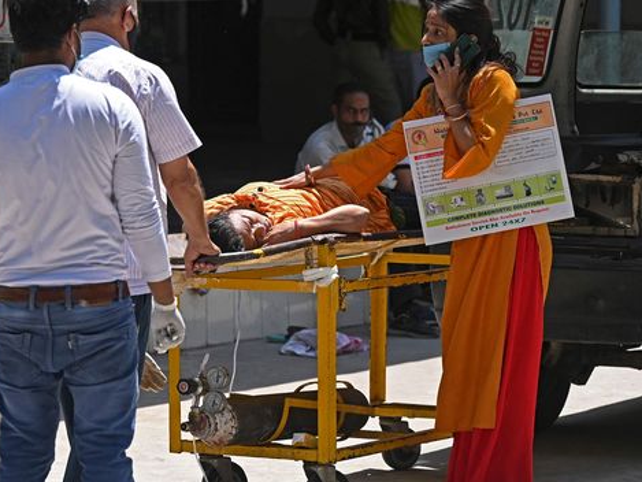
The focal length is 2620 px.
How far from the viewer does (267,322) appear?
15029 mm

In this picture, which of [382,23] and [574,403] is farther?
[382,23]

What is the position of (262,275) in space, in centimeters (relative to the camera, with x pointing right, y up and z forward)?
(-22, -13, 963)

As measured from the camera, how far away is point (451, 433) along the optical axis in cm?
948

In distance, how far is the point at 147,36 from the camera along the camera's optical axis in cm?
2006

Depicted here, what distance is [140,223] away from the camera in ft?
23.9

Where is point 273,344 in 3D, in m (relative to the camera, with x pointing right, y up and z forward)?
(-0.27, -0.59, 14.87)

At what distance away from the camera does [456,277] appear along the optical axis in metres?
9.41

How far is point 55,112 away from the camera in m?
7.13

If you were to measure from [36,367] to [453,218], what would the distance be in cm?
246

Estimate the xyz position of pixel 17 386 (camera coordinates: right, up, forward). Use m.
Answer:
(-0.84, -0.40, 7.26)

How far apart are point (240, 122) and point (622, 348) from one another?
13.2 m

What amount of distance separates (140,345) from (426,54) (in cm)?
171

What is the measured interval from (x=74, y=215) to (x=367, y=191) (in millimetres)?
3054

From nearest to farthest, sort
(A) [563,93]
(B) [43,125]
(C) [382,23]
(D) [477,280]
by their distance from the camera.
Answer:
(B) [43,125] < (D) [477,280] < (A) [563,93] < (C) [382,23]

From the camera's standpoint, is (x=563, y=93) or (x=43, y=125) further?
(x=563, y=93)

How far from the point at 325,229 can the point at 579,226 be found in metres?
1.48

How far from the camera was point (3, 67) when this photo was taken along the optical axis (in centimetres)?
1373

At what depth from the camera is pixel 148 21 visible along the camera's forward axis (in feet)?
68.0

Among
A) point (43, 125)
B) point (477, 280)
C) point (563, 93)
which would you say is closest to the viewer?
point (43, 125)

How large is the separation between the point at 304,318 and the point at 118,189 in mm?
8070

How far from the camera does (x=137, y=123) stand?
727cm
